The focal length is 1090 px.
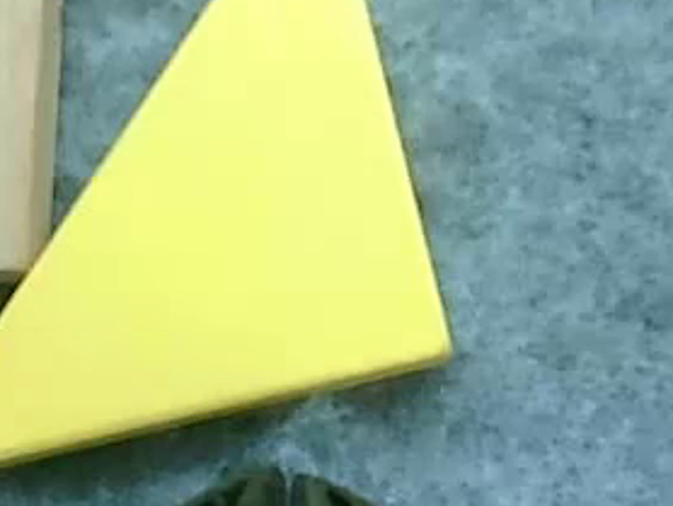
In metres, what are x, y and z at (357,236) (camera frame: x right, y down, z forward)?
(0.002, -0.002, 0.131)

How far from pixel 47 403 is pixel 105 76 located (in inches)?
1.76

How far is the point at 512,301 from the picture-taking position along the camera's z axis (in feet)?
0.451

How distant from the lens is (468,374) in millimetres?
136

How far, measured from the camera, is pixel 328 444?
5.33 inches

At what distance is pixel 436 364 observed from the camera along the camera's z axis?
5.10 inches

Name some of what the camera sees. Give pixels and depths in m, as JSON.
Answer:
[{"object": "yellow triangle", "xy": [240, 231], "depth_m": 0.132}]

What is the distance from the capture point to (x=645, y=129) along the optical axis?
0.461 ft

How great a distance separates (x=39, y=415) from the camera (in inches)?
5.05

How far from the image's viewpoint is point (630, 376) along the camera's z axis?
13.5 centimetres

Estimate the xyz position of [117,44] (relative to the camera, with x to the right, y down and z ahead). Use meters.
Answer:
(-0.029, -0.028, 0.147)

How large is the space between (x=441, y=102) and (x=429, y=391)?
3.7 centimetres

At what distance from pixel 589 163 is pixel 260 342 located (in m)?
0.048

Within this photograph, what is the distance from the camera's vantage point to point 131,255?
13.2cm
